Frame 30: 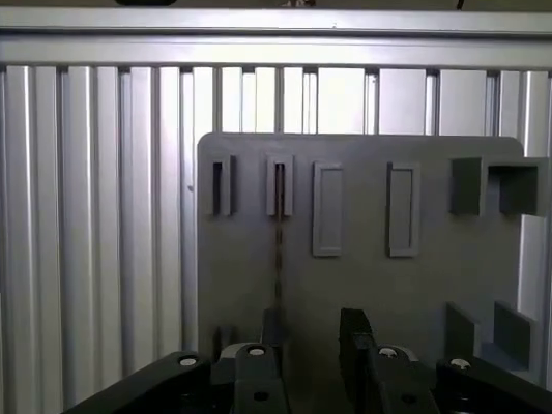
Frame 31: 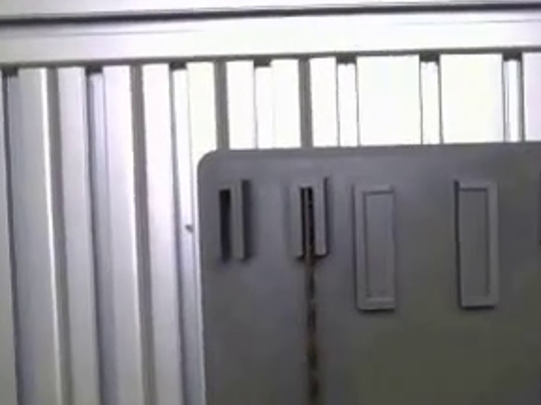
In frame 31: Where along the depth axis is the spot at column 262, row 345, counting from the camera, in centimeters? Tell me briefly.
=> Estimated at 34.6 cm.
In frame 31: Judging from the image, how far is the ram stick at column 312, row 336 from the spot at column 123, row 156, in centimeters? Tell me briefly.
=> 12.3 cm
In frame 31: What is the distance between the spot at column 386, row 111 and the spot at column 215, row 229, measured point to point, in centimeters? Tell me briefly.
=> Roughly 9.8 cm.
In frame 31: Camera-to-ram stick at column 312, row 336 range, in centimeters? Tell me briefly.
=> Somewhere near 34.3 cm.
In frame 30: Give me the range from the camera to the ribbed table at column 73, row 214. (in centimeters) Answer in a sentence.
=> The ribbed table at column 73, row 214 sits about 26.6 cm away.
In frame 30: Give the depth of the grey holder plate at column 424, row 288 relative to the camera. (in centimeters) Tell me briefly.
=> Somewhere near 26.3 cm.
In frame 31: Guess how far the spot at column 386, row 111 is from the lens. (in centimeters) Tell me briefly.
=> Somewhere near 35.1 cm.
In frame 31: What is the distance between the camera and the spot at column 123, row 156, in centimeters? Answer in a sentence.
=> The camera is 36.1 cm from the spot at column 123, row 156.
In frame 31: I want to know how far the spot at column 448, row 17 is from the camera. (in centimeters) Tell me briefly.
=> Estimated at 35.0 cm.
